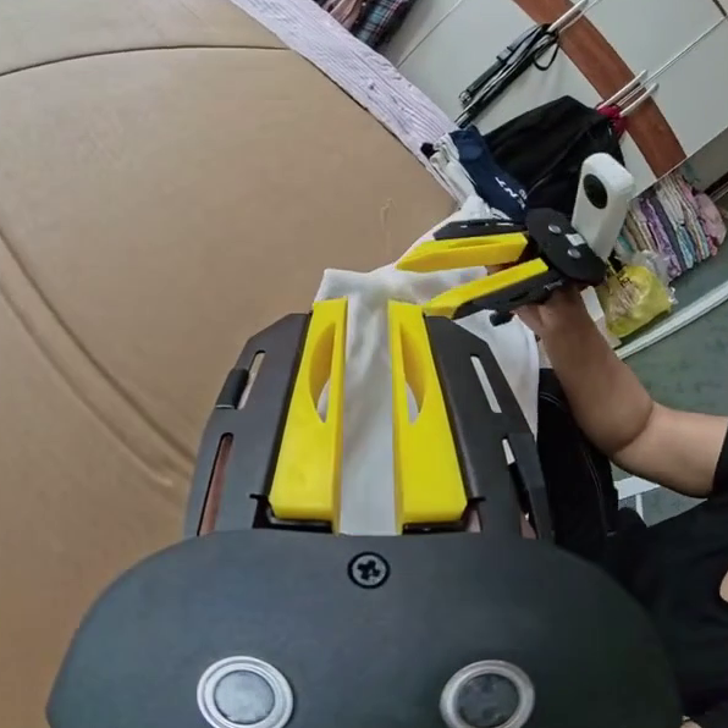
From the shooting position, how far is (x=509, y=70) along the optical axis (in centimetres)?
144.2

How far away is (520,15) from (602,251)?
90.96 inches

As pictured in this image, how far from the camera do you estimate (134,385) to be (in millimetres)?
231

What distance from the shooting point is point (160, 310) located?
0.257 meters

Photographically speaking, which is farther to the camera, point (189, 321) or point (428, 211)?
point (428, 211)

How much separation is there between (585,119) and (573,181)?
0.397m

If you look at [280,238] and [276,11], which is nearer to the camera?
[280,238]

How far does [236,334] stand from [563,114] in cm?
220.9

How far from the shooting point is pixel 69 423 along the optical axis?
0.637 ft

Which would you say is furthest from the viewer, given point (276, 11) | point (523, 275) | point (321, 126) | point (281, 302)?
point (276, 11)

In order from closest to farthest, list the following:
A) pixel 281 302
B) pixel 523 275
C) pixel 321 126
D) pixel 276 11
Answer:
pixel 523 275 → pixel 281 302 → pixel 321 126 → pixel 276 11

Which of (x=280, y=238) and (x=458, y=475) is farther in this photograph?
(x=280, y=238)

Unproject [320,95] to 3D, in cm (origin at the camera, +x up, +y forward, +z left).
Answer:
(52.7, 54.4, 8.6)

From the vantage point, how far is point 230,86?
390mm

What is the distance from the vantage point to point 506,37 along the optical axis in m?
1.358

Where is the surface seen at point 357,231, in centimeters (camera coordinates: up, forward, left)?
(17.2, 42.5, 0.8)

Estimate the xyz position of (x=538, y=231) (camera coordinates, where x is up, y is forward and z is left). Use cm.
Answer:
(10.7, 25.5, -14.9)

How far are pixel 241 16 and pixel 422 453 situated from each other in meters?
0.980

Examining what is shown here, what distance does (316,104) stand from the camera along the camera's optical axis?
51.7cm

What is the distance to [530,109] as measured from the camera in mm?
1598

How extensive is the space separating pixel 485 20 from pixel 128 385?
8.292 feet

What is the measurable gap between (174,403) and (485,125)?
2.359 m

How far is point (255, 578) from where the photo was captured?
0.169ft
